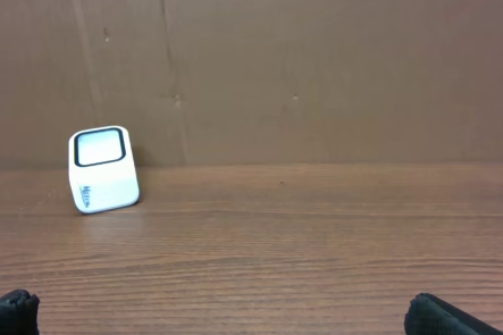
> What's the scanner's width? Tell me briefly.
To grasp the scanner, the gripper must open about 3.5 in.
